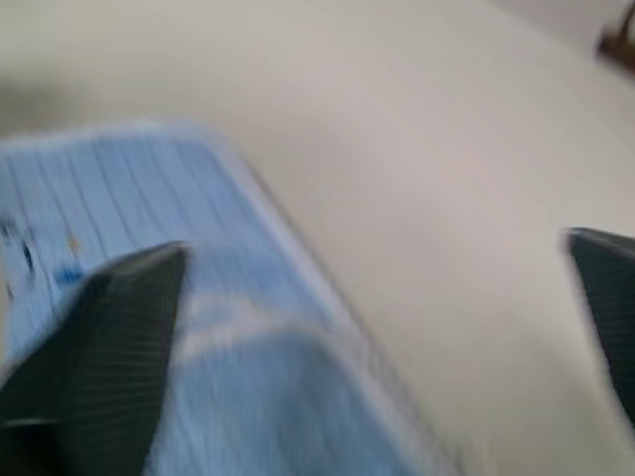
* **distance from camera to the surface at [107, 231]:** 210 millimetres
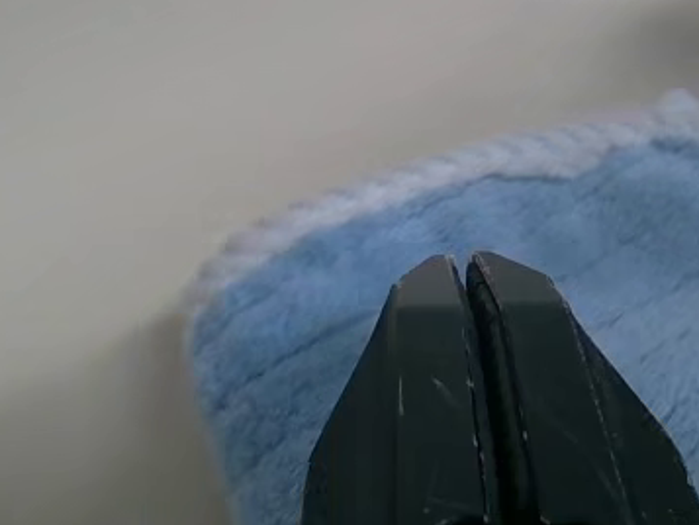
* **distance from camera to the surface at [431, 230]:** 137 millimetres
